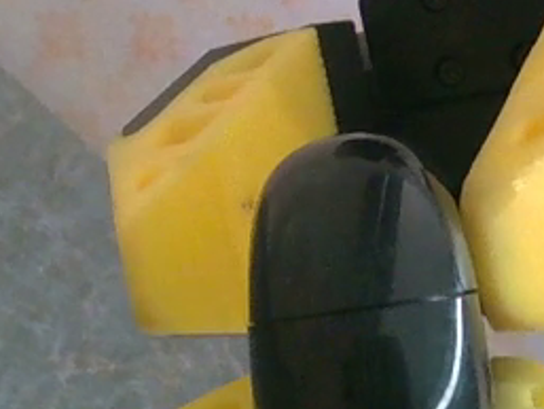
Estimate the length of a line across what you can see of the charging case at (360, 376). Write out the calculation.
Real size ≈ 2.0 cm
Edges: (254, 394), (488, 355)
Size in the image = √((488 − 254)² + (394 − 355)²) = 237 px
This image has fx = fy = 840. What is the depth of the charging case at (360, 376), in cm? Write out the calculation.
Distance from the camera = focal length × real size ÷ size in the image = 840 × 2.0 ÷ 237 = 7.1 cm
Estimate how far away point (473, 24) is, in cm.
16.0
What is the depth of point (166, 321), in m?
0.105
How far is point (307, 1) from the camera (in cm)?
72.7
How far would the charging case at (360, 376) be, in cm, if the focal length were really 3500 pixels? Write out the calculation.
Distance from the camera = focal length × real size ÷ size in the image = 3500 × 2.0 ÷ 237 = 29.5 cm
